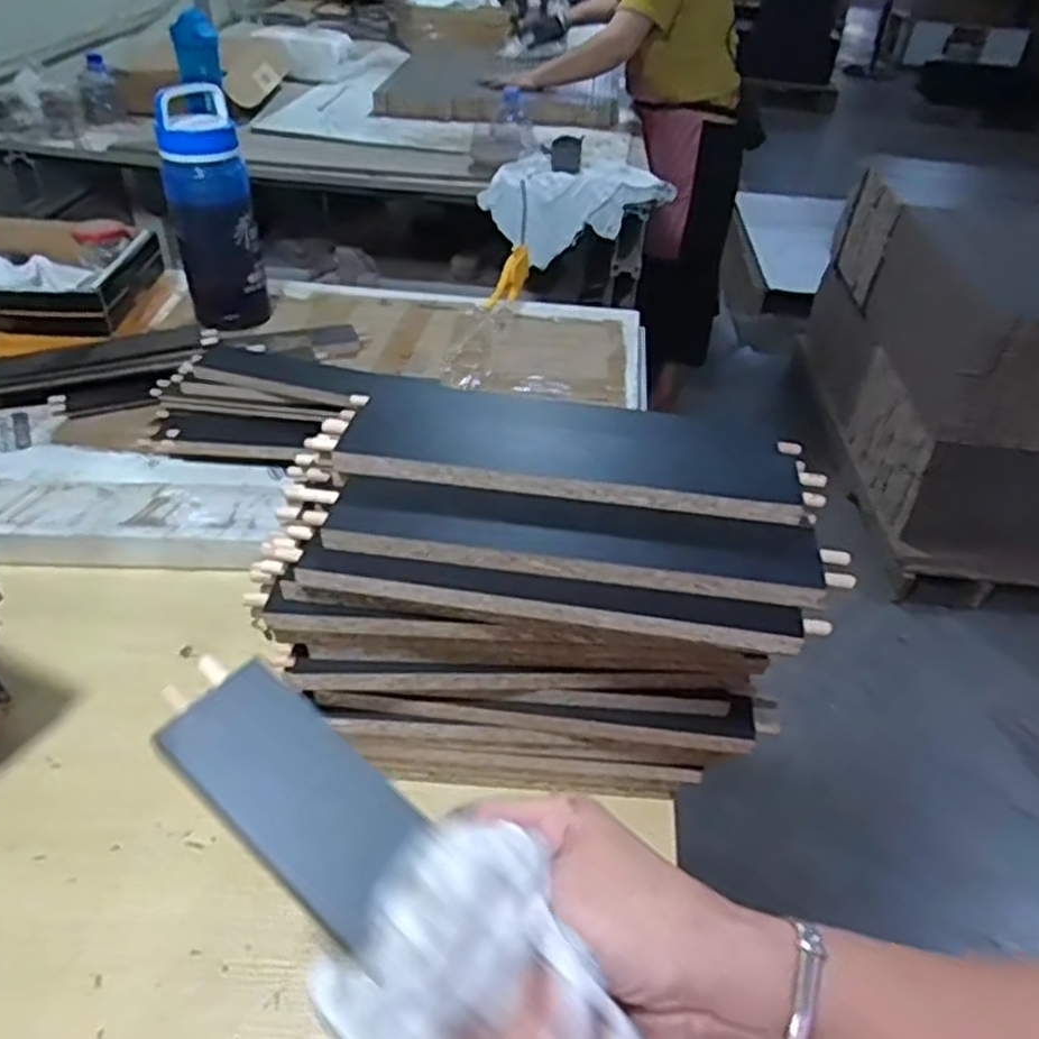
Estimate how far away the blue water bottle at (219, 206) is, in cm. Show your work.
Opposite edges: (185, 84), (235, 330)
Real size ≈ 33.1 cm
Size in pixels = √((235 - 185)² + (330 - 84)²) = 251 px
Focal length ≈ 820 px
Distance from the camera = focal length · real size / size in pixels = 820 · 33.1 / 251 = 108.1 cm
